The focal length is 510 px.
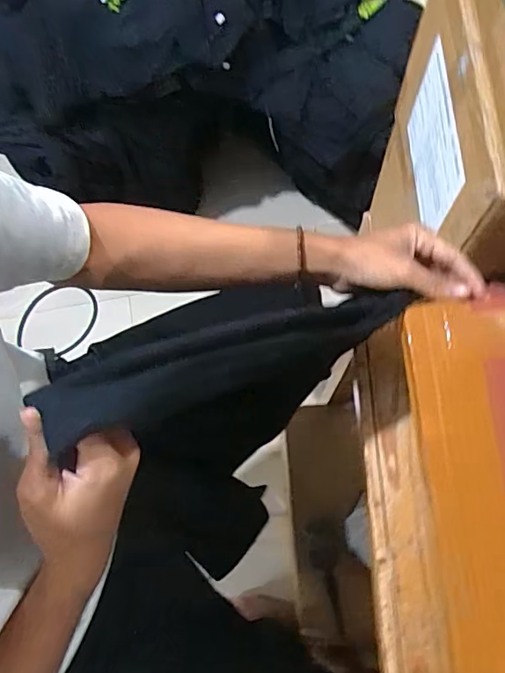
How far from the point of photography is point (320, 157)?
1.140m

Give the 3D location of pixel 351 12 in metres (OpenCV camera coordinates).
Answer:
(0.194, -0.629, 1.053)

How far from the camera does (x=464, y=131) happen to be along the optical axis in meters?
0.602

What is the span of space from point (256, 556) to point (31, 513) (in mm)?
851

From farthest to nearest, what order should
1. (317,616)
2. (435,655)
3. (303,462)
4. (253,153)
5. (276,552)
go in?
(253,153) → (276,552) → (303,462) → (317,616) → (435,655)

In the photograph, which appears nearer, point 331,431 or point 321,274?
point 321,274

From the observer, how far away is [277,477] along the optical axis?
114.5 cm

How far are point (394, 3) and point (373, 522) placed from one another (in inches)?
39.15

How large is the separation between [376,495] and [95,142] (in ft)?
3.034

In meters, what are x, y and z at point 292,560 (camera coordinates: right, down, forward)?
(0.086, 0.480, 1.045)

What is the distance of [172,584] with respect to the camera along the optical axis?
0.641 metres

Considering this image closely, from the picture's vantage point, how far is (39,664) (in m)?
0.355

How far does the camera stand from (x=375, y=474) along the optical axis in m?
0.545

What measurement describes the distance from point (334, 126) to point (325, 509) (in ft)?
2.520

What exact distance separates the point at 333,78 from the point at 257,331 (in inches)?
32.35

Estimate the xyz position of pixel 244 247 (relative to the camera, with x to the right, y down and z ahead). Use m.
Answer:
(-0.008, -0.082, 0.482)

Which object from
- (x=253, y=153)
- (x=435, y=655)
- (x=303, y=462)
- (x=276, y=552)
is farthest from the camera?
(x=253, y=153)

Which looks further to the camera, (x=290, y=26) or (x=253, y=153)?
(x=253, y=153)

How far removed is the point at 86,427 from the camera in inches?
12.05

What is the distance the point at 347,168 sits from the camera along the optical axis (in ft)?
3.755

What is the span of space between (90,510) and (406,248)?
1.180 feet

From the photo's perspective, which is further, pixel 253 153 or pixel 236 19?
pixel 253 153

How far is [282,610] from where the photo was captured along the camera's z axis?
1.019 m
